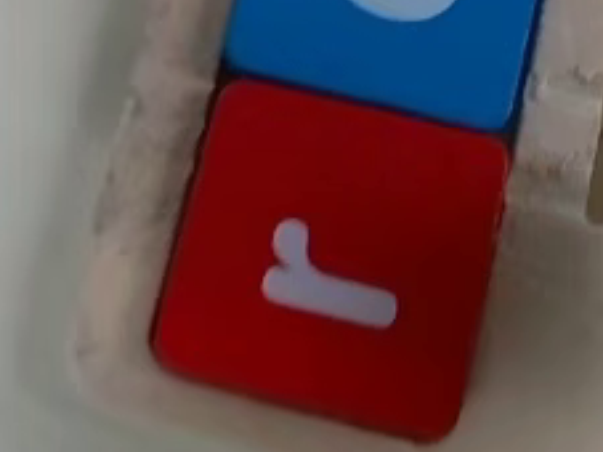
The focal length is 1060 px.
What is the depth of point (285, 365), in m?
0.11
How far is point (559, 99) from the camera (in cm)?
12.0
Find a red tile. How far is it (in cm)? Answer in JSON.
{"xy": [328, 283], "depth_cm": 10.8}
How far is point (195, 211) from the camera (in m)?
0.11
